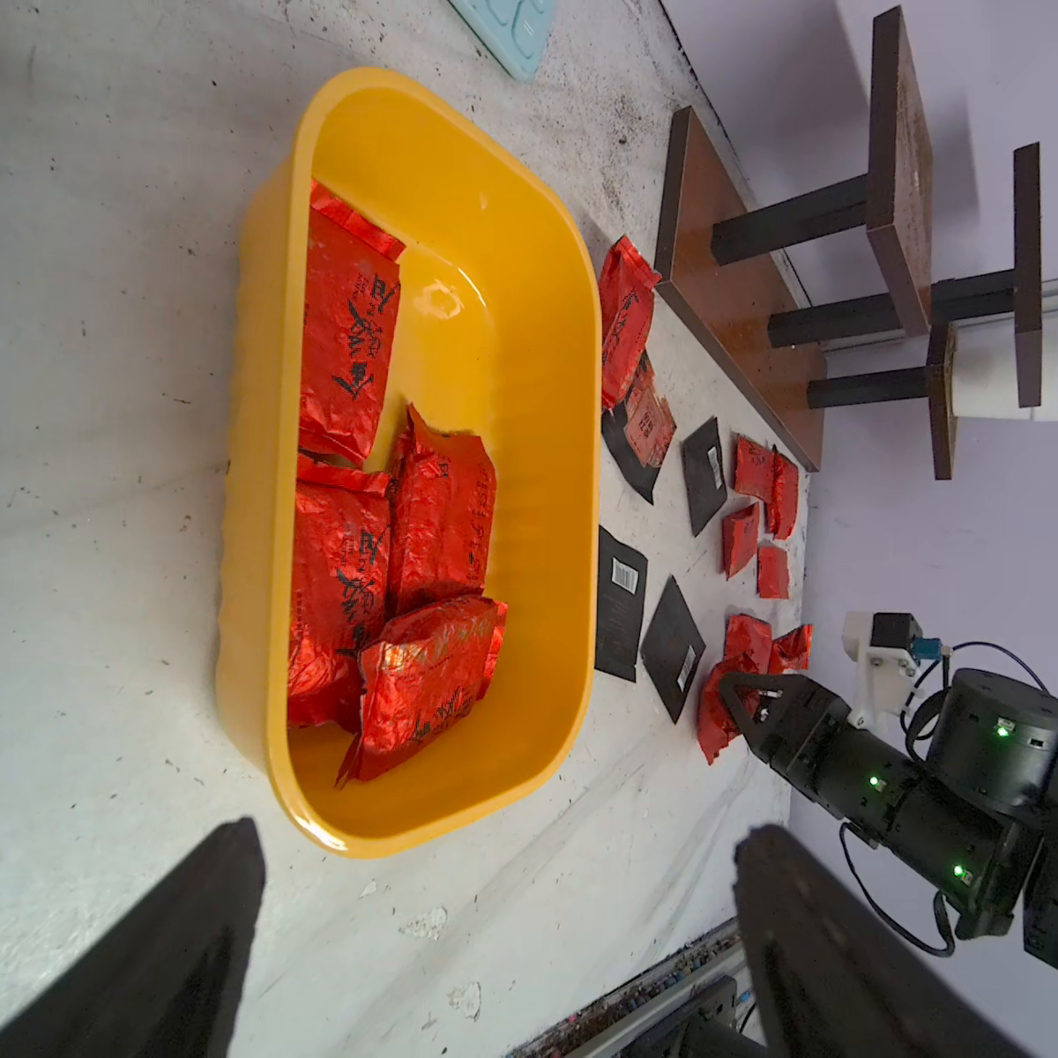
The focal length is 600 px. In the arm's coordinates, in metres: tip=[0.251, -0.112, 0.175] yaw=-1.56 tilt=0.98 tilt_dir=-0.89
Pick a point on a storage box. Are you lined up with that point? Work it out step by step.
Storage box: at (538, 383)
Where the gripper would land if it went straight down: (144, 711)
Offset right in the image ~ 0.162 m
Offset up in the image ~ 0.131 m
Image right, in the arm's axes = (cos(yaw), sin(yaw)) = (cos(-1.56), sin(-1.56)) = (0.011, -1.000)
Image up, in the arm's axes = (-sin(yaw), cos(yaw)) = (1.000, 0.011)
Move = offset right * image right + offset up * image up = 0.162 * (0.011, -1.000) + 0.131 * (1.000, 0.011) = (0.133, -0.161) m
Target = tip + move = (0.251, -0.112) + (0.133, -0.161) = (0.384, -0.273) m
Length of the move = sqrt(0.133**2 + (-0.161)**2) = 0.209 m
Lined up (within 0.02 m)? 0.209 >= 0.02, so no
